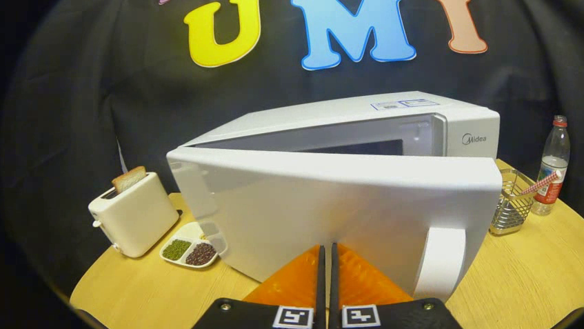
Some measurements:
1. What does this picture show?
A white microwave with its door partly open stands on a wooden table among a toaster, a divided dish, a wire basket and a plastic bottle, with a gripper in front and colourful letters on a black backdrop.
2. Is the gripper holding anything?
No, the gripper doesn't appear to be holding anything.
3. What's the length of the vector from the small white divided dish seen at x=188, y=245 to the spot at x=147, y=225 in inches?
~5.0 in
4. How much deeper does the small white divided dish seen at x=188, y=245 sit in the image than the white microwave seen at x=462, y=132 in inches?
~10.3 in
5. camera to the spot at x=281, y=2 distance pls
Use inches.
~20.7 in
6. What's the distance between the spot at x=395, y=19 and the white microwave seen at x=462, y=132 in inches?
~22.4 in
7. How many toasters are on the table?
There is one toaster.
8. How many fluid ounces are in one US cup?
8 fluid ounces
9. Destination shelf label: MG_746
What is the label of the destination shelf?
MG_746
